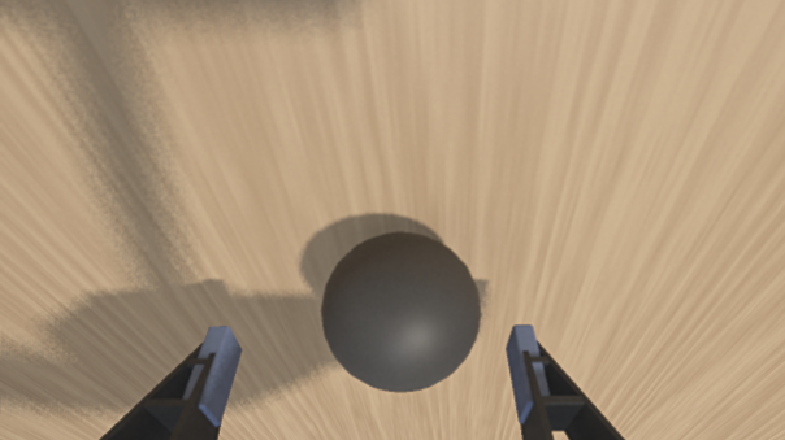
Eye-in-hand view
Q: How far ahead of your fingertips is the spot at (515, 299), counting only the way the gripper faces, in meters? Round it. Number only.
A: 0.02
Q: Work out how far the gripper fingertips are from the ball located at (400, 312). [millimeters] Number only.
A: 32
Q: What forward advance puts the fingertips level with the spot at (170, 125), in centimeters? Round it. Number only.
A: 2
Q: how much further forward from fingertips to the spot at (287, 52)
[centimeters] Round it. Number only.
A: 2
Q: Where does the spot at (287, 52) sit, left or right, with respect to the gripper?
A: left
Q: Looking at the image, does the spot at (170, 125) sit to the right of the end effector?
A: no
